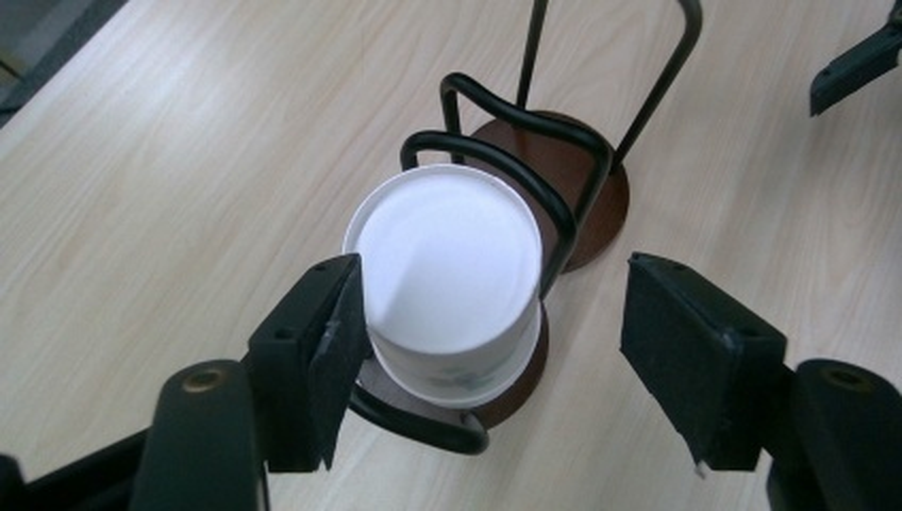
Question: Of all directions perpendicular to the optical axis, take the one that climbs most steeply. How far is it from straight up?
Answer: 70°

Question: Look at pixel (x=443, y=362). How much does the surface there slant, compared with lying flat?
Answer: 76°

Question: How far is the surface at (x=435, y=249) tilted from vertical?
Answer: 89°

